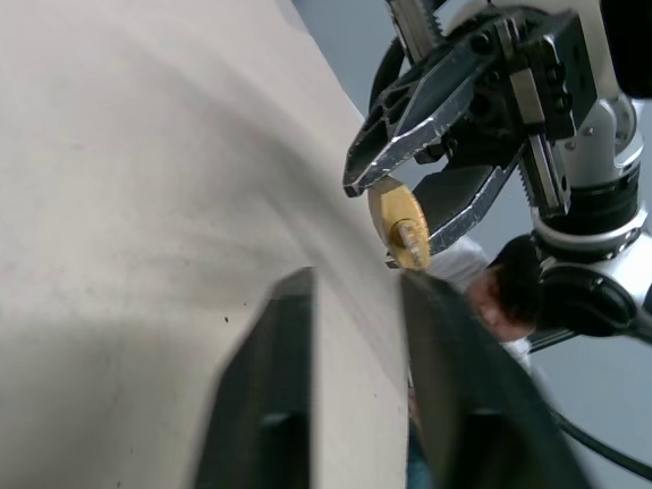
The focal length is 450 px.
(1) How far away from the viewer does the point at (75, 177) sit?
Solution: 14.0 cm.
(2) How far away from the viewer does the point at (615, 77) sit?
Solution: 15.5 cm.
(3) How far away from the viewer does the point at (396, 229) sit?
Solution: 11.2 cm.
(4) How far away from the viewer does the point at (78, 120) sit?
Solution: 15.5 cm.
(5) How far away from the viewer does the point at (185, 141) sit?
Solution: 21.0 cm.
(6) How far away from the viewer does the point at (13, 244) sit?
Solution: 11.0 cm.
